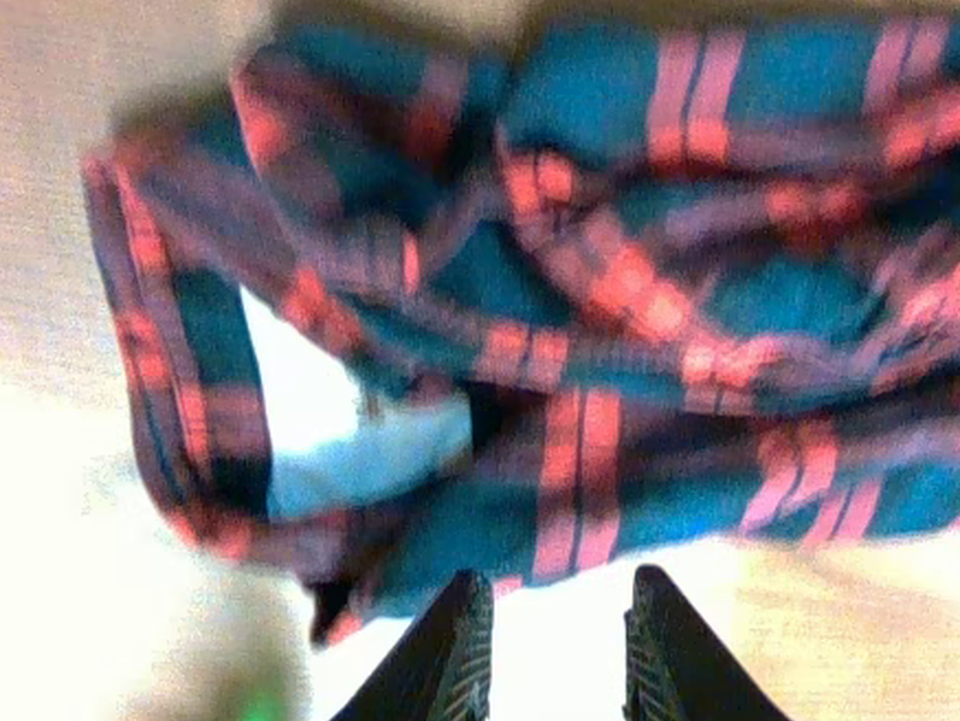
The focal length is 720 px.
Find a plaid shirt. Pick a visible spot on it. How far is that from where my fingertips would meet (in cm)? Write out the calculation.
Where the fingertips would meet: at (536, 604), depth: about 9.5 cm
Plaid shirt: at (717, 284), depth: about 22.9 cm
Ahead = object depth - fingertip depth = 22.9 - 9.5 = 13.4 cm
Right of the fingertips: about 5.6 cm
Down from the fingertips: about -5.5 cm
Distance = sqrt(ahead^2 + right^2 + down^2) = sqrt(13.4^2 + 5.6^2 + (-5.5)^2) = 15.5 cm
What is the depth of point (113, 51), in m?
0.209
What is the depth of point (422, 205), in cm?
21.4
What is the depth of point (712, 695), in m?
0.061
